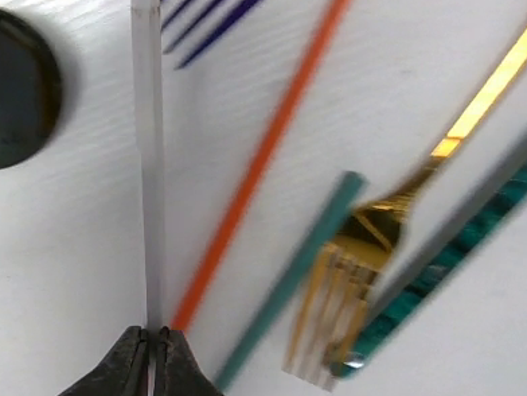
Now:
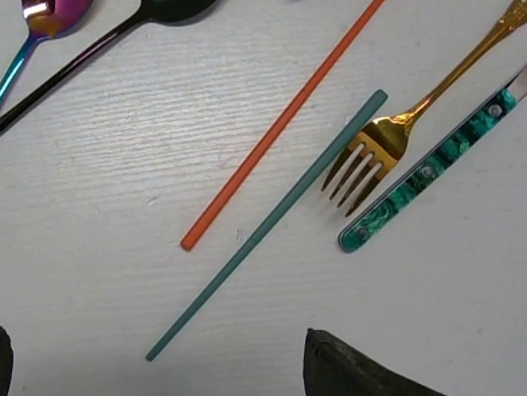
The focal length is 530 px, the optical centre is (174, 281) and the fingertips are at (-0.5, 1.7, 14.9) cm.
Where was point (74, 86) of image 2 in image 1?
out of view
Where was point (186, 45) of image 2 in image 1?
[40, 186]
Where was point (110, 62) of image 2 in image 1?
out of view
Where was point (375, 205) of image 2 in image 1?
[365, 327]
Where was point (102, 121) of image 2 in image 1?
out of view
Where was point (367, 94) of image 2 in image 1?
[334, 183]
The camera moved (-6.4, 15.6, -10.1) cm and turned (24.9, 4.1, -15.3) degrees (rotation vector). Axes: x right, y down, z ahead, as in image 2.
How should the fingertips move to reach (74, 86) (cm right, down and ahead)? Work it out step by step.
Same point in image 1: out of view, so can't triangulate
Depth ≈ 27.7 cm
Right of the camera = (x − centre x) × depth ÷ focal length = (74 − 174) × 27.7 ÷ 530 = -5.2 cm
Down from the camera = (y − centre y) × depth ÷ focal length = (86 − 281) × 27.7 ÷ 530 = -10.2 cm
Offset = (right, down, depth) − fingertips = (-5.2, -10.2, 27.7) − (-0.5, 1.7, 14.9) = (-4.7, -11.9, 12.8) cm
If I closed now, would that point be between the fingertips? no
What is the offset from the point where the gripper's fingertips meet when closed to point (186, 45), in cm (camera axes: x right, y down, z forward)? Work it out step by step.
Same point in image 1: (40, 186)
Lens distortion: small
With the camera's turn undone = (40, 186) rotated by (-24.9, -4.1, 15.3) degrees = (-2, 379)
Parallax in y = 379 − 45 = 334 px
Pixels from centre = 379 − 281 = 98 px
Depth = (focal length × move down − pixels from centre × move ahead) ÷ parallax = (530 × 15.6 − 98 × (-10.1)) ÷ 334 = (8268 − (-989.8)) ÷ 334 = 9257.8 ÷ 334 = 27.7 cm
Right of the camera = (x − centre x) × depth ÷ focal length = (186 − 174) × 27.7 ÷ 530 = 0.6 cm
Down from the camera = (y − centre y) × depth ÷ focal length = (45 − 281) × 27.7 ÷ 530 = -12.3 cm
Offset = (right, down, depth) − fingertips = (0.6, -12.3, 27.7) − (-0.5, 1.7, 14.9) = (1.1, -14.0, 12.8) cm
If I closed now, would that point be between the fingertips? no
